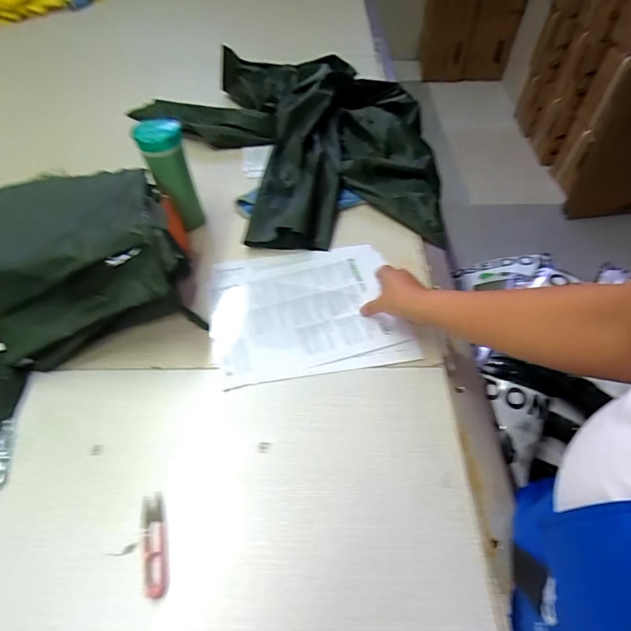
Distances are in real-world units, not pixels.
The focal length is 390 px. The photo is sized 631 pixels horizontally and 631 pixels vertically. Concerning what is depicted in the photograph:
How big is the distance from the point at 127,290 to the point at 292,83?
75.5cm

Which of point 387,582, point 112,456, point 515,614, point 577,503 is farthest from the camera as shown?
point 112,456

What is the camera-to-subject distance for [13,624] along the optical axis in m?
0.40

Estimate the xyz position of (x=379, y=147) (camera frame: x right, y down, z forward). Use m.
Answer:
(0.154, -0.402, 0.926)

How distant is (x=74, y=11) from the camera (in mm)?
1541

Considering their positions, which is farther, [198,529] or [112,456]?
[112,456]

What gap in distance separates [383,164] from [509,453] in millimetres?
645

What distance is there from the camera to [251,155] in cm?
93.3

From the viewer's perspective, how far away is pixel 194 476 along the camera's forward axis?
0.47 m

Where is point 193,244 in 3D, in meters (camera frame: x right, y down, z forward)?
(-0.229, -0.132, 0.724)

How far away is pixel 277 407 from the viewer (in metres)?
0.52

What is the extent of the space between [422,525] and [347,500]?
0.09 m

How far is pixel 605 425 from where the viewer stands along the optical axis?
0.744 feet

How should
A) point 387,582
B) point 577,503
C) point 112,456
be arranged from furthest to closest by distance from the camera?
point 112,456 → point 387,582 → point 577,503

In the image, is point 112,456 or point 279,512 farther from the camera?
point 112,456

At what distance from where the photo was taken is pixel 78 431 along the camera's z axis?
517 millimetres

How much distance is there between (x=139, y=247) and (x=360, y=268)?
0.35 meters

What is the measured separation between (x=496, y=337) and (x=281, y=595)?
0.36 meters

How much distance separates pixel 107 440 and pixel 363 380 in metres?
0.35

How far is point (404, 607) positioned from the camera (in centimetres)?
39.0

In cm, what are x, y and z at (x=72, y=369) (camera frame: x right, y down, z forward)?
(-35.9, 8.0, 57.4)

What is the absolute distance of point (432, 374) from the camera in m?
0.55

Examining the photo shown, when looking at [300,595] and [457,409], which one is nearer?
[300,595]
